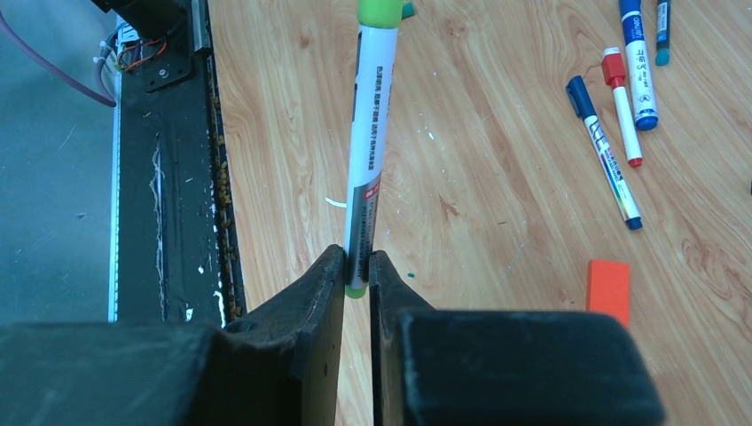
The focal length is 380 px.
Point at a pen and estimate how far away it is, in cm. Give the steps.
Location: (581, 101)
Opposite edges: (571, 79), (635, 230)
Apparent size = √((635 - 571)² + (230 - 79)²) = 164 px
Actual size ≈ 14.0 cm
Depth = focal length × actual size / apparent size = 380 × 14.0 / 164 = 32.4 cm
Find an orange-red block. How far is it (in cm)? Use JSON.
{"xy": [607, 272], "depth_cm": 27.5}
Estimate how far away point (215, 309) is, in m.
0.358
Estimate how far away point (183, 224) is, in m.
0.397
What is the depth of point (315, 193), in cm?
37.1
